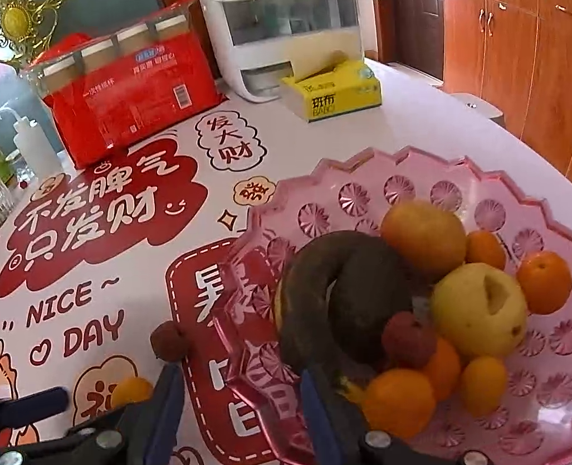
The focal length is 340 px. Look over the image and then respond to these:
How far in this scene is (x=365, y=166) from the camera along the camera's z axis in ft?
0.943

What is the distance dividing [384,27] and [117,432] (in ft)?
11.453

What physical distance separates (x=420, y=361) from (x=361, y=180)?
16.7 centimetres

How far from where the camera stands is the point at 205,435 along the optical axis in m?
0.196

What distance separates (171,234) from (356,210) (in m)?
0.193

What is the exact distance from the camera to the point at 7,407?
13.2 centimetres

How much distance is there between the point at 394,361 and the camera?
0.166m

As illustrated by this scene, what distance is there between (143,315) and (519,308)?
0.969 ft

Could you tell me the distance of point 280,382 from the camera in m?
0.172

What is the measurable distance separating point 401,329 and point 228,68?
20.59 inches

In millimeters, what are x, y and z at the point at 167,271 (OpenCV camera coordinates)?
(-113, 36, 311)

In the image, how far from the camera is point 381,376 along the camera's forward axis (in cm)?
16.2

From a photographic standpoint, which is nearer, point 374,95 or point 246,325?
point 246,325

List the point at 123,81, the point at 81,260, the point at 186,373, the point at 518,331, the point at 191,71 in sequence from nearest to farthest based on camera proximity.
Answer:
the point at 518,331, the point at 186,373, the point at 81,260, the point at 123,81, the point at 191,71

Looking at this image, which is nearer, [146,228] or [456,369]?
[456,369]

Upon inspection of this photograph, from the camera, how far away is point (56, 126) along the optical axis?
0.455 meters

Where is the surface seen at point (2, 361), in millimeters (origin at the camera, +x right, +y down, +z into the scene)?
(-299, 127, 248)

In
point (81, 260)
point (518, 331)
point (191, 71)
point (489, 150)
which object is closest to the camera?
point (518, 331)

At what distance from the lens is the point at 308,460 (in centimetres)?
12.4

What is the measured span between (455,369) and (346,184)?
17.0 centimetres

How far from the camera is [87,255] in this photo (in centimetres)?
34.8

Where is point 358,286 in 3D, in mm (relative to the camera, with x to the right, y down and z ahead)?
(45, 32, 205)
